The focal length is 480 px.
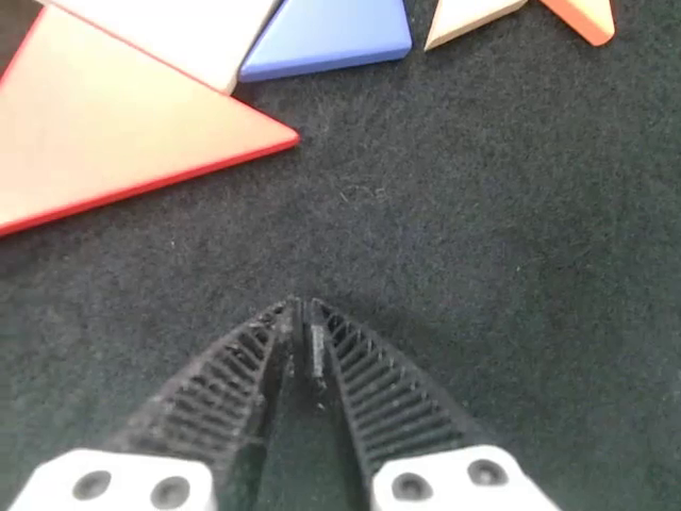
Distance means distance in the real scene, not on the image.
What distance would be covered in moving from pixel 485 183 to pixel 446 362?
0.175 ft

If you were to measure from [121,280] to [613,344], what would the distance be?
14.3 cm

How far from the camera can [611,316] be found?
148 millimetres

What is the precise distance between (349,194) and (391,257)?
2.1 cm

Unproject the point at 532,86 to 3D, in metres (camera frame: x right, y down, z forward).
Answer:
(0.059, -0.048, 0.146)

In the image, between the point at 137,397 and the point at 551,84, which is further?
the point at 551,84

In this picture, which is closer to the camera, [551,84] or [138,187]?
[138,187]

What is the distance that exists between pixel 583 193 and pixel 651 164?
2.6cm

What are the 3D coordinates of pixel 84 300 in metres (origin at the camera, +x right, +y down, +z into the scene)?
(-0.063, 0.014, 0.123)

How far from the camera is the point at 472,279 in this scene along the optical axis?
0.461 feet

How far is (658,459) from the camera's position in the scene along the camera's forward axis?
14.9cm

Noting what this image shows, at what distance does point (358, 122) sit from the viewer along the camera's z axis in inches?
5.39

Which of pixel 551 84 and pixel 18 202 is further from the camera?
pixel 551 84

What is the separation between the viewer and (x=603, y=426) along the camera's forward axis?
146 millimetres

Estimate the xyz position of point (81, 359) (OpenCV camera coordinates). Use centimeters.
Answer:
(-6.4, 2.8, 12.2)

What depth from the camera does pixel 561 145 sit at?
0.483 ft

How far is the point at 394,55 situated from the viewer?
0.448 ft

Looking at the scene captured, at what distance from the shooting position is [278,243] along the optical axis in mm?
132

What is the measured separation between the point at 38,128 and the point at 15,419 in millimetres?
72

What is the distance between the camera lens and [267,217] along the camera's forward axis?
131mm

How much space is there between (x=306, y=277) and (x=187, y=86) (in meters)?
0.058
